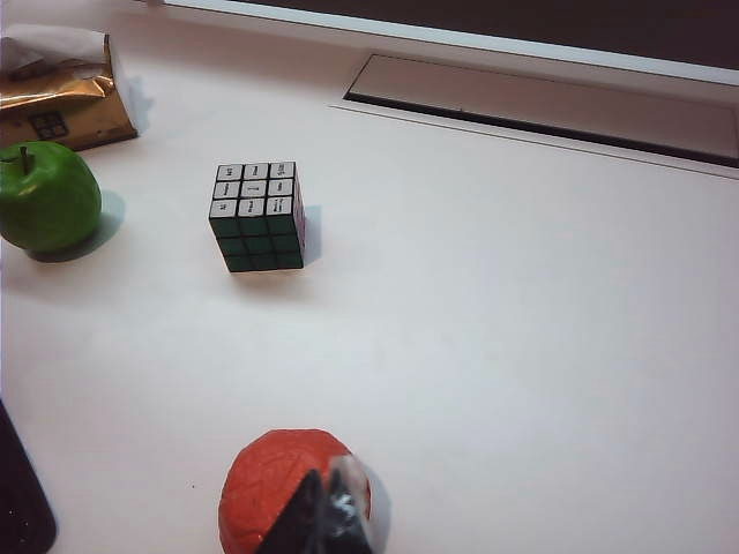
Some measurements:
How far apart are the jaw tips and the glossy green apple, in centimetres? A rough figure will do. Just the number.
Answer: 37
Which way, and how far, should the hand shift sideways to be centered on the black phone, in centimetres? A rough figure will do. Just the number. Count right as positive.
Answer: -18
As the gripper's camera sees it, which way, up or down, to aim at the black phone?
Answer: down
